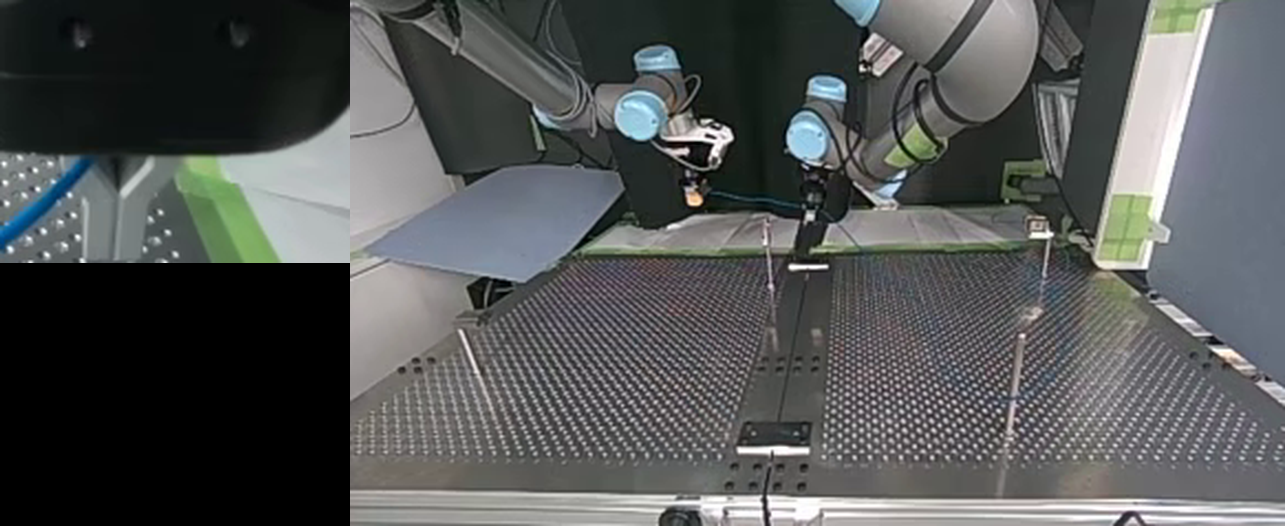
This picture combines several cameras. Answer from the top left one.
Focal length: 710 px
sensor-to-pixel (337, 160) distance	65 centimetres.
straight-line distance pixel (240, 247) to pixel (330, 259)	7 centimetres.
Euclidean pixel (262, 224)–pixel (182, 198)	6 centimetres.
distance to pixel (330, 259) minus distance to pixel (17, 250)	12 centimetres.
